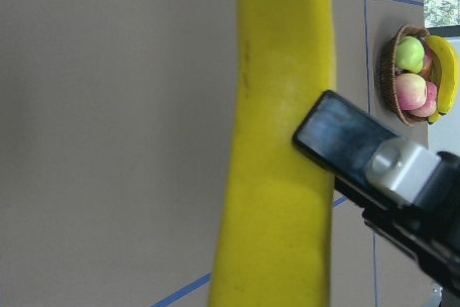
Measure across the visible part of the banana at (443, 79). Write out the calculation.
True size ~ 17.9 cm
Opposite edges: (442, 37), (444, 114)
Apparent size = sqrt((444 - 442)**2 + (114 - 37)**2) = 77 px
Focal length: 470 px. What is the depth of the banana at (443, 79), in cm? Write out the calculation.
Depth = focal length * true size / apparent size = 470 * 17.9 / 77 = 109.3 cm
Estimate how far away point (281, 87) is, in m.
0.163
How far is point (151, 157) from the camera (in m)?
0.521
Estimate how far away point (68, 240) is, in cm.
44.0
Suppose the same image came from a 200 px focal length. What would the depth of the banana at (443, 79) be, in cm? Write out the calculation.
Depth = focal length * true size / apparent size = 200 * 17.9 / 77 = 46.5 cm
